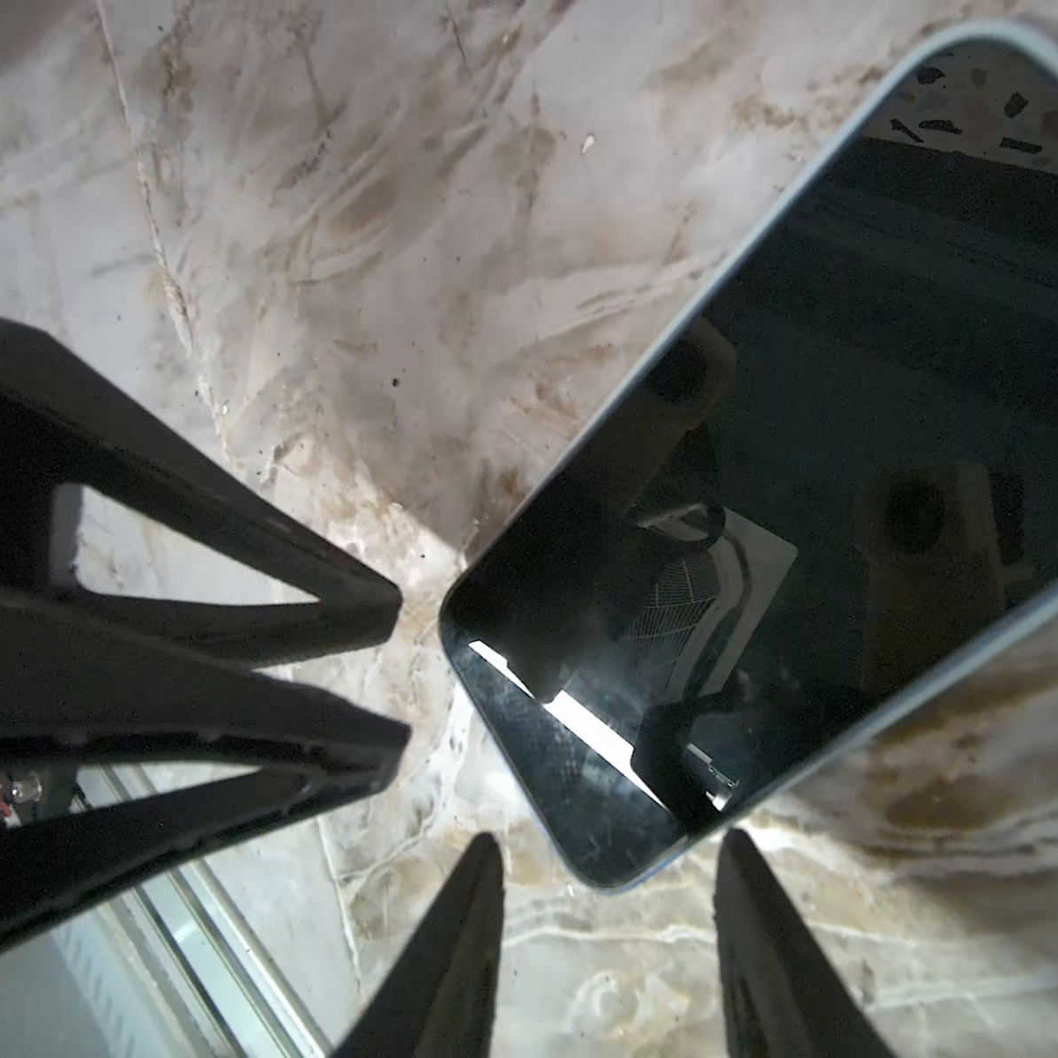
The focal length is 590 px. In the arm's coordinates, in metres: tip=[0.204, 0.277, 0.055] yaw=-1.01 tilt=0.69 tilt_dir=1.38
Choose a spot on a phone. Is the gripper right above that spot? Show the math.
Phone: at (1019, 336)
Where the gripper would land: (681, 789)
Error right in the picture: about 0.056 m
Error up in the picture: about 0.078 m
Picture right, in the arm's axes = (cos(yaw), sin(yaw)) = (cos(-1.01), sin(-1.01)) = (0.532, -0.847)
Picture up, in the arm's axes = (-sin(yaw), cos(yaw)) = (0.847, 0.532)
Move = error right * picture right + error up * picture up = 0.056 * (0.532, -0.847) + 0.078 * (0.847, 0.532) = (0.096, -0.006) m
New position = tip + move = (0.204, 0.277) + (0.096, -0.006) = (0.300, 0.271) m
Distance to move = sqrt(0.096^2 + (-0.006)^2) = 0.096 m
Lined up (within 0.02 m)? 0.096 >= 0.02, so no
